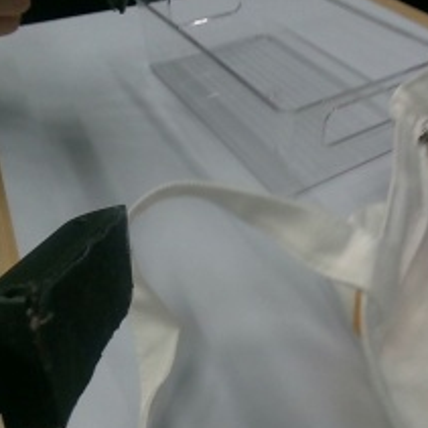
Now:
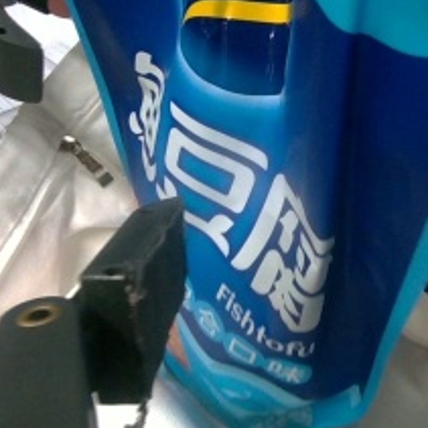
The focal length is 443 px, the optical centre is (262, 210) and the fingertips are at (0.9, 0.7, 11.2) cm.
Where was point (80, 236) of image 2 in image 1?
out of view
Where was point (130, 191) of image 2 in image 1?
out of view
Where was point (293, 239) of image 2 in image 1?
out of view
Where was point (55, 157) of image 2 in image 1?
[418, 147]
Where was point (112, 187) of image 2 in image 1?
out of view
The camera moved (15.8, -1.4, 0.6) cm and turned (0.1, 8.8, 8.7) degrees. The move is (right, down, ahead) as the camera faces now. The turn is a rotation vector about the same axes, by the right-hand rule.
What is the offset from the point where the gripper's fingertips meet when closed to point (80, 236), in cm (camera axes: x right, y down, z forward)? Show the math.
Same point in image 1: out of view, so can't triangulate
Depth by eye ≈ 24.0 cm
Right of the camera = (x - centre x) × depth / focal length = (80 - 262) × 24.0 / 443 = -9.9 cm
Down from the camera = (y - centre y) × depth / focal length = (236 - 210) × 24.0 / 443 = 1.4 cm
Offset = (right, down, depth) - fingertips = (-9.9, 1.4, 24.0) - (0.9, 0.7, 11.2) = (-10.8, 0.7, 12.8) cm
Would closing now pinch that exact spot? no
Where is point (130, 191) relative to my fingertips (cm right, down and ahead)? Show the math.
Same point in image 1: out of view, so can't triangulate
Depth by eye ≈ 25.9 cm
Right of the camera = (x - centre x) × depth / focal length = (130 - 262) × 25.9 / 443 = -7.7 cm
Down from the camera = (y - centre y) × depth / focal length = (191 - 210) × 25.9 / 443 = -1.1 cm
Offset = (right, down, depth) - fingertips = (-7.7, -1.1, 25.9) - (0.9, 0.7, 11.2) = (-8.6, -1.8, 14.7) cm
Would closing now pinch that exact spot? no
